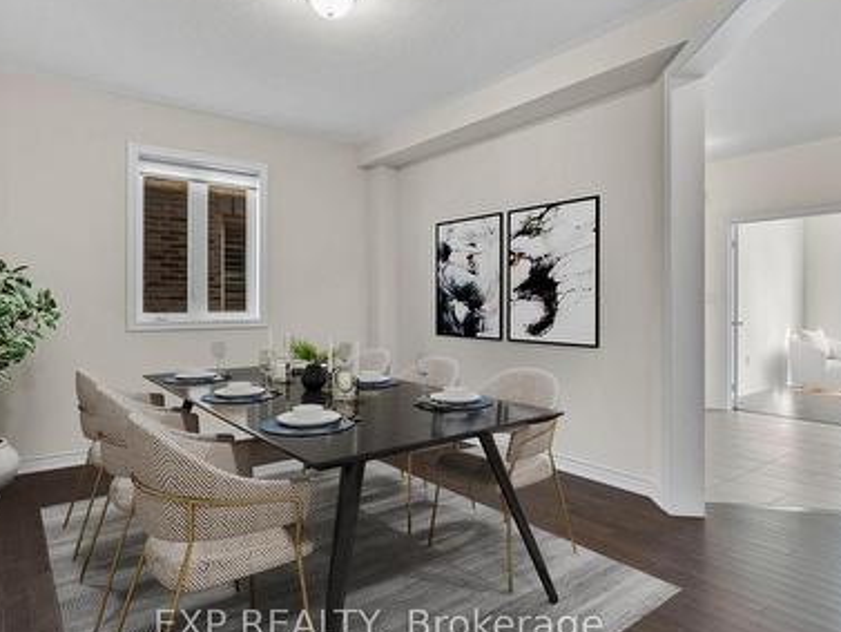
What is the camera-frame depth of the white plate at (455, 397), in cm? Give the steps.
Opposite edges: (429, 396), (481, 398)
Real size across the line of sight ~ 22.9 cm
Apparent size = sqrt((481 - 429)**2 + (398 - 396)**2) = 52 px
Focal length ~ 520 px
Depth = focal length * real size / apparent size = 520 * 22.9 / 52 = 229.0 cm
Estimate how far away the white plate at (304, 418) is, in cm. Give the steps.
Opposite edges: (275, 419), (341, 415)
Real size across the line of sight ~ 24.9 cm
Apparent size = sqrt((341 - 275)**2 + (419 - 415)**2) = 66 px
Depth = focal length * real size / apparent size = 520 * 24.9 / 66 = 196.2 cm
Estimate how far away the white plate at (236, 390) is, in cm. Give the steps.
Opposite edges: (212, 390), (266, 390)
Real size across the line of sight ~ 25.5 cm
Apparent size = 266 - 212 = 54 px
Depth = focal length * real size / apparent size = 520 * 25.5 / 54 = 245.6 cm
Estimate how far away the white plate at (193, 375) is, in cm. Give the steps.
Opposite edges: (174, 376), (216, 374)
Real size across the line of sight ~ 24.5 cm
Apparent size = sqrt((216 - 174)**2 + (376 - 374)**2) = 42 px
Depth = focal length * real size / apparent size = 520 * 24.5 / 42 = 303.3 cm
